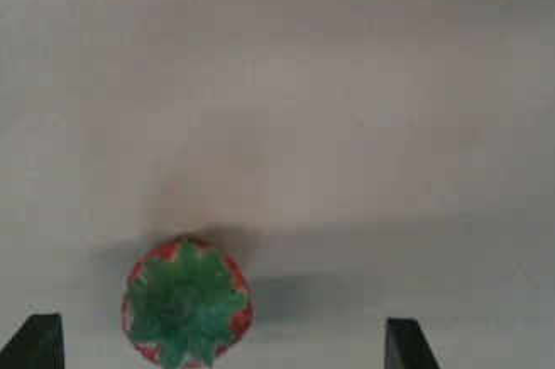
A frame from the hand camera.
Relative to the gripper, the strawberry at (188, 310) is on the left.
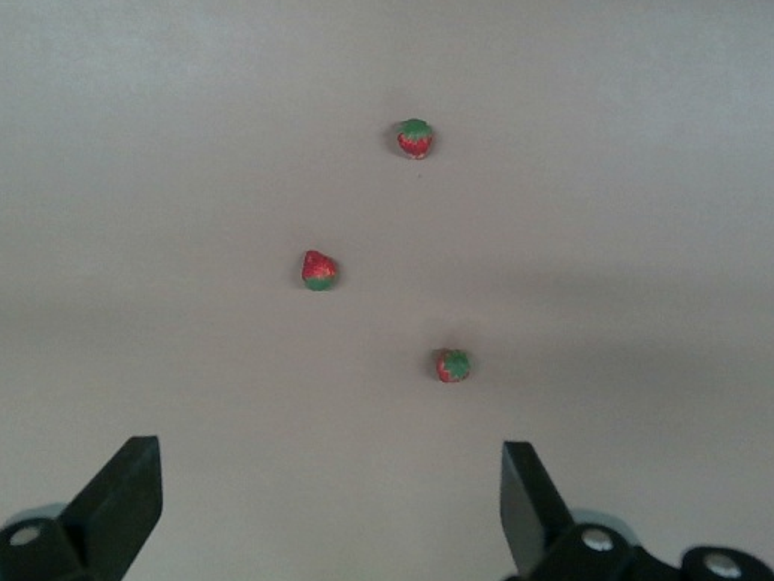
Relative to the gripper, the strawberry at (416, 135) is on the right.
